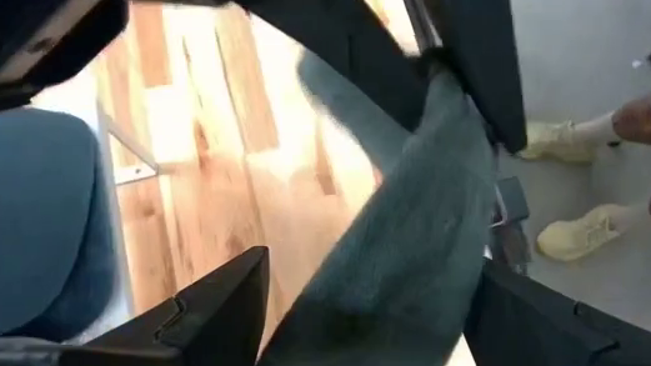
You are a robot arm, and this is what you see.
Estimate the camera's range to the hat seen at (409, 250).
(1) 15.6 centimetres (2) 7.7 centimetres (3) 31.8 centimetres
2
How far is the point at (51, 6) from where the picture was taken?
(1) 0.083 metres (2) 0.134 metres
1
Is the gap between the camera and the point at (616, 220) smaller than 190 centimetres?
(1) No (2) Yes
2
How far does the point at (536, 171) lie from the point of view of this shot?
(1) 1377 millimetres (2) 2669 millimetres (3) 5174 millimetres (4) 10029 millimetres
1
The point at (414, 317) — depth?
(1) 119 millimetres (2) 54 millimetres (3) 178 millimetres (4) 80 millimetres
4
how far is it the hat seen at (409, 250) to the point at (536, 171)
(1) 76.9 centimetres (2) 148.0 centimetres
2
